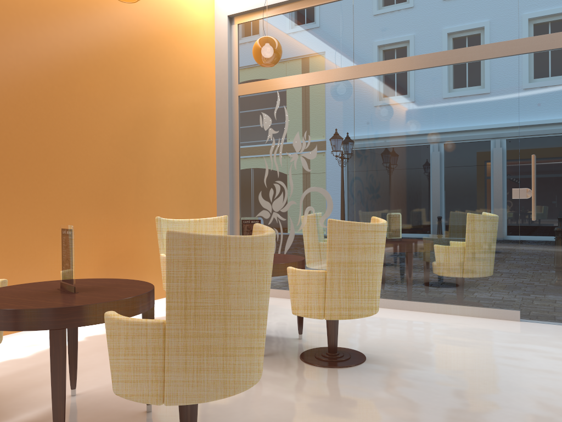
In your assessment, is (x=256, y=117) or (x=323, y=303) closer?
(x=323, y=303)

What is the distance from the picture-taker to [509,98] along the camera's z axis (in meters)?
4.60

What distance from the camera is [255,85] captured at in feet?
19.7

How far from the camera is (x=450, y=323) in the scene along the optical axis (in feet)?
14.8

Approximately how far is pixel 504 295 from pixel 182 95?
13.3 feet

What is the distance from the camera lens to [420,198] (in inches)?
198

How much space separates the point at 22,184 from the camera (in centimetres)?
398

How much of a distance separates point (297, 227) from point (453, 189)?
1814 mm

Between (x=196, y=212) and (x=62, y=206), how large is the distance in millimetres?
1817

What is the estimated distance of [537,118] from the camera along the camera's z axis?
177 inches

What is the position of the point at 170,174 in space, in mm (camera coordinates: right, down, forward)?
(-1243, -412, 5498)

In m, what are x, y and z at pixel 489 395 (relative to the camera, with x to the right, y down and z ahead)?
(1.20, 1.06, 2.80)

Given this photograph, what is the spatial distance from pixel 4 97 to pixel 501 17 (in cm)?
445

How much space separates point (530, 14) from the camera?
4.50 meters

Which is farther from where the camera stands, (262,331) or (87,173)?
(87,173)

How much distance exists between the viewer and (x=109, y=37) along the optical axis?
15.6 ft

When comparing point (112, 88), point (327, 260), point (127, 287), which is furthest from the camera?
point (112, 88)

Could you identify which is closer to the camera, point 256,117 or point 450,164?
point 450,164

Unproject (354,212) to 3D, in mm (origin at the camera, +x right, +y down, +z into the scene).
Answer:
(811, 15, 5384)

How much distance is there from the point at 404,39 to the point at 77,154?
3455 mm

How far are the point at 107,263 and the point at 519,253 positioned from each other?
3.93 m

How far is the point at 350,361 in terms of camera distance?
340 cm

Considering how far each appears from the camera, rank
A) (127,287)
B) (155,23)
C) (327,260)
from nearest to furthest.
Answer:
1. (127,287)
2. (327,260)
3. (155,23)
